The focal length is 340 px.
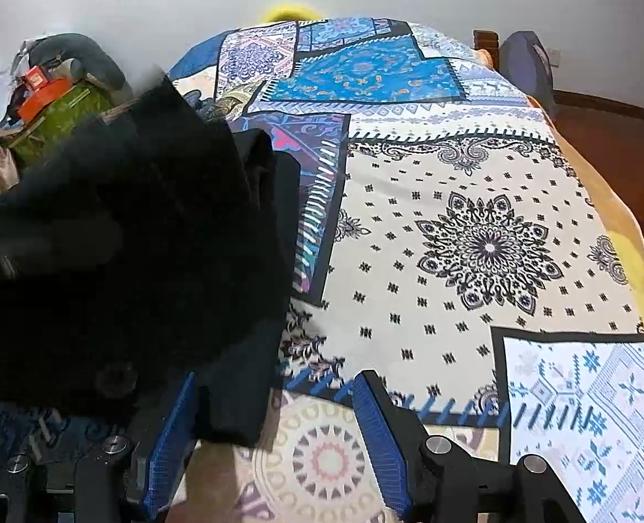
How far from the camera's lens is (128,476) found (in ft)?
0.19

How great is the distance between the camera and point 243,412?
4.52 inches

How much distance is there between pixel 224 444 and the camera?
0.11 m

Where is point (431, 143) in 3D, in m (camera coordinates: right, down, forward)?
(0.105, -0.111, 0.299)

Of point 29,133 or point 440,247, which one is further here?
point 29,133

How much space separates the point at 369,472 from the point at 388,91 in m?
0.41

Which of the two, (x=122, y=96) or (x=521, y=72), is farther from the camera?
(x=122, y=96)

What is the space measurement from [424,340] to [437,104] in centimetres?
29.2

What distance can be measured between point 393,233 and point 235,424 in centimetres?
15.8

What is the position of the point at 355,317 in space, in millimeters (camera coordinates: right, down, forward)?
(17, 28, 172)

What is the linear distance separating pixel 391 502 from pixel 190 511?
2.82 inches

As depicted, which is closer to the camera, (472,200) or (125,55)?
(472,200)

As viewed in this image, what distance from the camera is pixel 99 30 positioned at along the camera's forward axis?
3.741 ft

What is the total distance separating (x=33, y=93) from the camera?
3.218ft

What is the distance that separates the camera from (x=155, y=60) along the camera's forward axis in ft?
4.36

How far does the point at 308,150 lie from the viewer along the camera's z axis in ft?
0.98

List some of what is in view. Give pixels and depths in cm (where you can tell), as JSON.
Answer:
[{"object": "bedspread", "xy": [478, 237], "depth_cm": 21.8}, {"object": "pants", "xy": [105, 270]}, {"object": "button", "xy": [115, 377]}]

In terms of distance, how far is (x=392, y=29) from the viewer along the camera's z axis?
533mm
